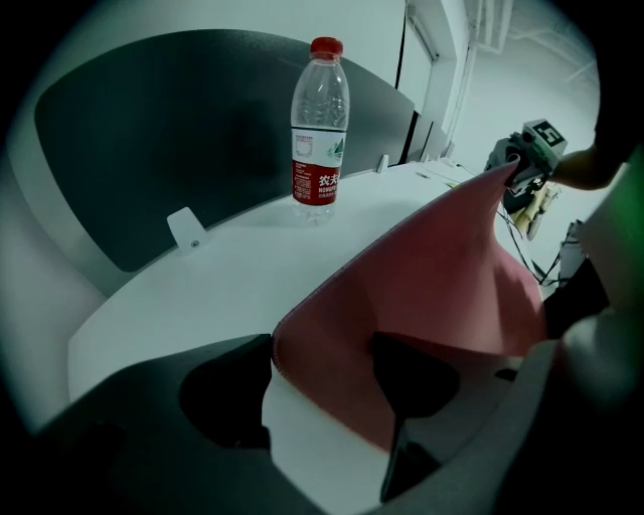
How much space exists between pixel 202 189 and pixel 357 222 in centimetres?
23.1

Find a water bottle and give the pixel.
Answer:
(321,130)

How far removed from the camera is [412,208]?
1.002 feet

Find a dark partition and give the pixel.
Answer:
(152, 130)

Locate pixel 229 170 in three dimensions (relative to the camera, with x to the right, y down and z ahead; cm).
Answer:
(-12.6, -11.8, 16.6)

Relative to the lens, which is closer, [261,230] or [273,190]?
[261,230]

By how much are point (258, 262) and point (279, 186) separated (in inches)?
5.98

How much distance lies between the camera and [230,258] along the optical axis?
0.171 m

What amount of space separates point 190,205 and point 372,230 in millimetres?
264

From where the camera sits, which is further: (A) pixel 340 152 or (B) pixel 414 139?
(B) pixel 414 139

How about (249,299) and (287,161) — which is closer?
(249,299)

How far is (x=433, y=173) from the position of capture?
1.938ft

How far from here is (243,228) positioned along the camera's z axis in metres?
0.205

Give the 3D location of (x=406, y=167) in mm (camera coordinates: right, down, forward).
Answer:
(362, -406, 562)

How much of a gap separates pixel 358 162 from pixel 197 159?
363 millimetres

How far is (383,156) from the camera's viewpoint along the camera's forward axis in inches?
15.98

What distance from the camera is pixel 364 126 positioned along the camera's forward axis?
279 mm

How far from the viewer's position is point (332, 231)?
0.723 feet

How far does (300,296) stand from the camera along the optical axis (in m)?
0.150
